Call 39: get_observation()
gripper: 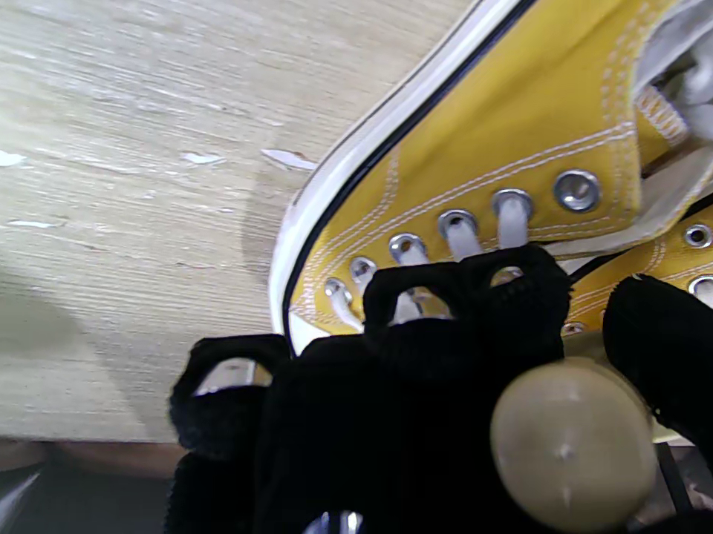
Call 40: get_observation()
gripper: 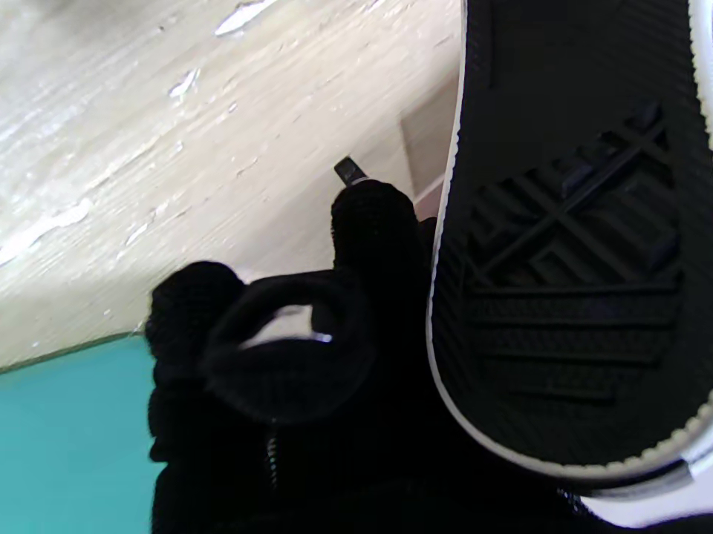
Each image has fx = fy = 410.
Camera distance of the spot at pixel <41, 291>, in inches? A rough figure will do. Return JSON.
{"answer_in": 8}
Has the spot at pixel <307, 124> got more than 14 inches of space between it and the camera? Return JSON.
{"answer": false}
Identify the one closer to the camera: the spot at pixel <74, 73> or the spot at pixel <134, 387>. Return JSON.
{"answer": "spot at pixel <74, 73>"}
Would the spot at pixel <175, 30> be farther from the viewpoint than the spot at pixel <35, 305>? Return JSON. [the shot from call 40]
{"answer": false}
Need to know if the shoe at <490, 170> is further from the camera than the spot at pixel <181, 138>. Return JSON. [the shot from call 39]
{"answer": false}
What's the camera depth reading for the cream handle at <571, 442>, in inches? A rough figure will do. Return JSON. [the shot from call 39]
{"answer_in": 3}
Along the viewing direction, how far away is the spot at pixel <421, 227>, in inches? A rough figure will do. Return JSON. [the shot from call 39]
{"answer_in": 5}
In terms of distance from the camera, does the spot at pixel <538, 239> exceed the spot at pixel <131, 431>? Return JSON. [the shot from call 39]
{"answer": false}
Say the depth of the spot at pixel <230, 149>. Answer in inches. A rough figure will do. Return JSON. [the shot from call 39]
{"answer_in": 6}
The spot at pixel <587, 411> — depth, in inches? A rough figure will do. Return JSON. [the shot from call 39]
{"answer_in": 3}
